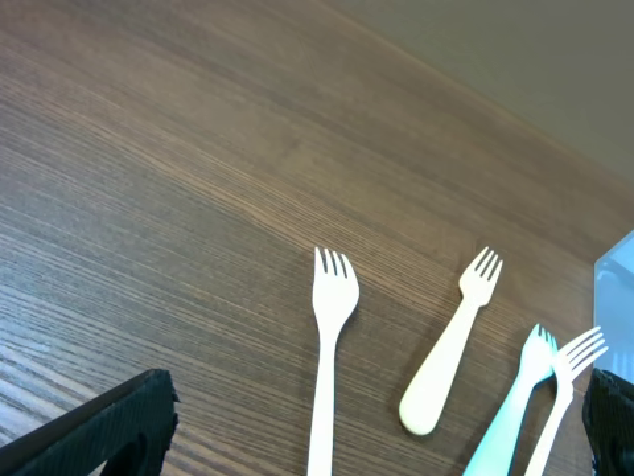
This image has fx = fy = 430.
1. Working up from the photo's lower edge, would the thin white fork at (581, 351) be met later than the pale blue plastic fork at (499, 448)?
yes
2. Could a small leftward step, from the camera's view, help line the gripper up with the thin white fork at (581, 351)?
no
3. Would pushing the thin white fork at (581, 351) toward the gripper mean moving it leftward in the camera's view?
yes
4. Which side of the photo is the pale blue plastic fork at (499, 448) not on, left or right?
left
